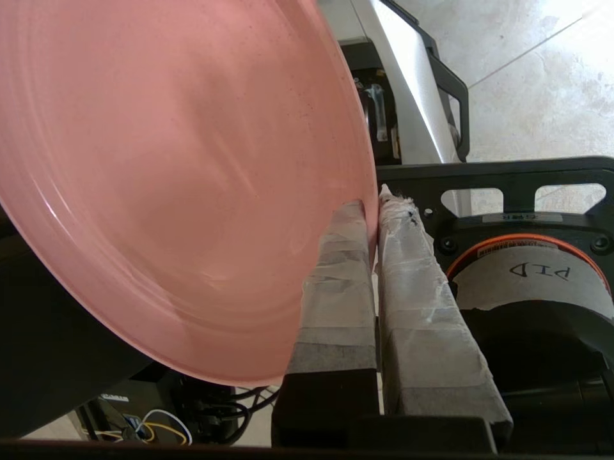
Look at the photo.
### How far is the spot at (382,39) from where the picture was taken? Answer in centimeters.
75.3 cm

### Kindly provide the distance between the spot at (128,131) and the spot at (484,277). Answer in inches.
7.3 in

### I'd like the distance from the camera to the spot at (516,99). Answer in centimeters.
92.5 cm

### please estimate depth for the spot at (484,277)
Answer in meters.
0.187 m

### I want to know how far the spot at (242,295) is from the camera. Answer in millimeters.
210 mm

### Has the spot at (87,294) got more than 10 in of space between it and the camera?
nope

